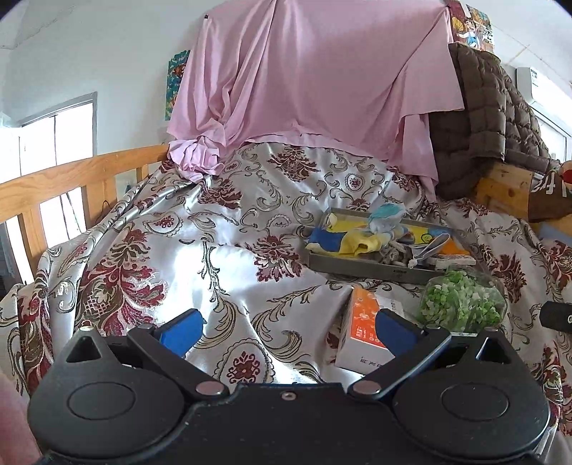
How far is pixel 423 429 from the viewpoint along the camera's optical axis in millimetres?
42

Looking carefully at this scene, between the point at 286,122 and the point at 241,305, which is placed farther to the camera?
the point at 286,122

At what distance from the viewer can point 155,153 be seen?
0.758 m

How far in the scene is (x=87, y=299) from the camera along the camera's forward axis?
0.235m

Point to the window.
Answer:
(53, 139)

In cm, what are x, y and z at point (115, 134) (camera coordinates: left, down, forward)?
(95.5, -61.6, 114.9)

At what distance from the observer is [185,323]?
11.8 centimetres

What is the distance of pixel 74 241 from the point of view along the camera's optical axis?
1.021 feet

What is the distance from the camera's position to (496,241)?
1.735 ft

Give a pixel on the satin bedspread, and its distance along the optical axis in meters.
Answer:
(228, 264), 0.380 meters

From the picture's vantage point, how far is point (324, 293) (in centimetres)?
37.8

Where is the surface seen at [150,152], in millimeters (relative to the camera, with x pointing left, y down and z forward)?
(432, -295, 718)

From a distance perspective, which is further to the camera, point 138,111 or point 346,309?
point 138,111

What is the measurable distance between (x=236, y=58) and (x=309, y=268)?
1.056m

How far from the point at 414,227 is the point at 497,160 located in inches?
17.53

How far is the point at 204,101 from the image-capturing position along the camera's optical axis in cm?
105.4

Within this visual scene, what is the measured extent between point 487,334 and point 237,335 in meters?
0.259

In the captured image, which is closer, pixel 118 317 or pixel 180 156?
pixel 118 317

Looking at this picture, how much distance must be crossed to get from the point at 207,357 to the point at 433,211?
800mm
